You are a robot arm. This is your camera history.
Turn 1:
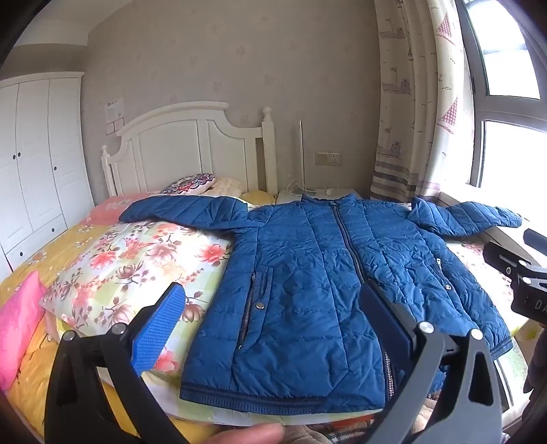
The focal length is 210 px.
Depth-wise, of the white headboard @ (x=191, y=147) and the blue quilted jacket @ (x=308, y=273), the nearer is the blue quilted jacket.
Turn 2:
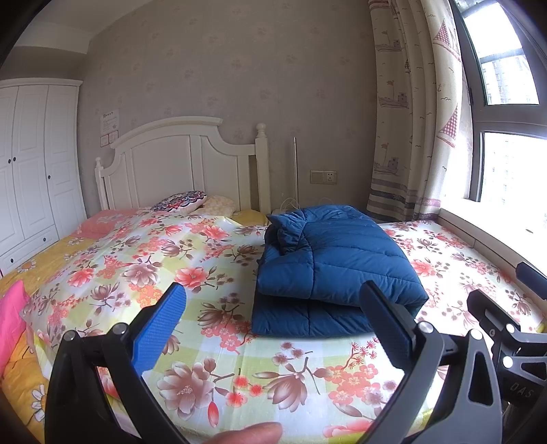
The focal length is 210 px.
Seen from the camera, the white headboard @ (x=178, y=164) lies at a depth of 1.301 metres.
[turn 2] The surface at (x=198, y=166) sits 1.298 metres from the camera.
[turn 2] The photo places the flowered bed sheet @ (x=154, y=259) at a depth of 0.413 metres.
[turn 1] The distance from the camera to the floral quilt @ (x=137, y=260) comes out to 0.383 metres.
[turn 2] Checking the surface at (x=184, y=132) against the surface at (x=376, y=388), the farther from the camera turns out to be the surface at (x=184, y=132).
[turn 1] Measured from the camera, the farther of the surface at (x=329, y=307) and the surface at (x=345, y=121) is the surface at (x=345, y=121).
